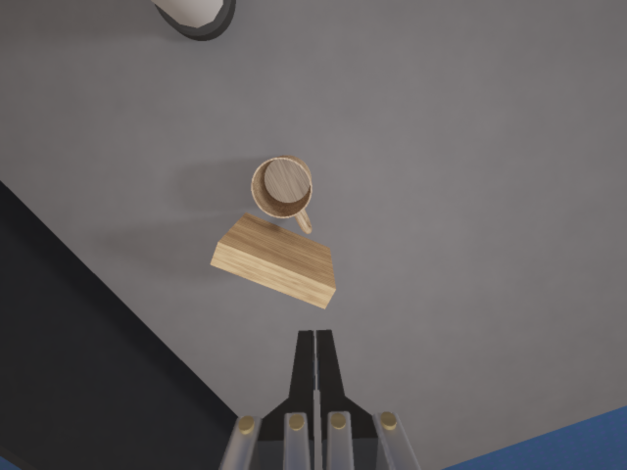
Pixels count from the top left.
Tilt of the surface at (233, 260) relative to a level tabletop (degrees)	0 deg
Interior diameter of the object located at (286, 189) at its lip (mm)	67 mm
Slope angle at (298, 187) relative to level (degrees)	0 deg
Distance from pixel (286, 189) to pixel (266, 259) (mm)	129 mm
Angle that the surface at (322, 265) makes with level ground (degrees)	90 deg
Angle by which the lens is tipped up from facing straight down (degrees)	20 deg
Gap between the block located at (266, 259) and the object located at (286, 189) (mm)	22 mm
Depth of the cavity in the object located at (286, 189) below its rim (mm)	70 mm
